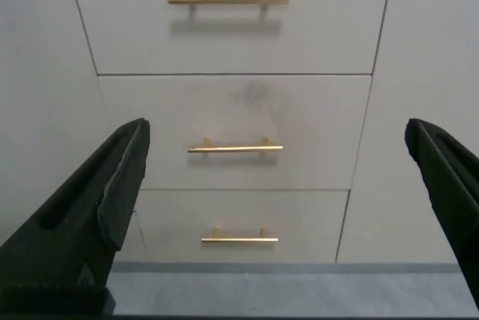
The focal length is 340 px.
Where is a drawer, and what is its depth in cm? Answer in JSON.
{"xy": [312, 35], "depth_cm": 42.9}
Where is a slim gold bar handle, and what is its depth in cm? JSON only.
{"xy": [218, 239], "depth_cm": 62.2}
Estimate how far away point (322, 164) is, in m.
0.540
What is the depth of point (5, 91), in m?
0.484
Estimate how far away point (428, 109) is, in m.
0.483
